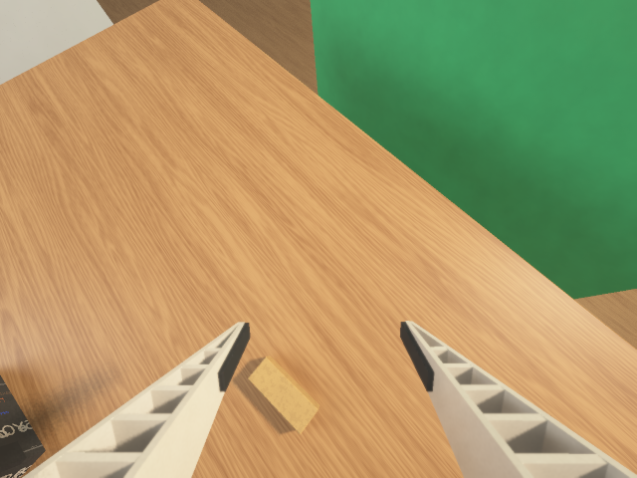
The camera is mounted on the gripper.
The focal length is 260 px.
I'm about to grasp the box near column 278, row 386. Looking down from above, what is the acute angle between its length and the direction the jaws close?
40 degrees.
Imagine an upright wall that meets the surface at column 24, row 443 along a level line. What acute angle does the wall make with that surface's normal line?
90 degrees.
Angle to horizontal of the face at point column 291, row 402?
0 degrees.
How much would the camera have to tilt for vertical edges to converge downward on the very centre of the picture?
21 degrees.
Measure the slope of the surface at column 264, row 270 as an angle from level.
0 degrees.
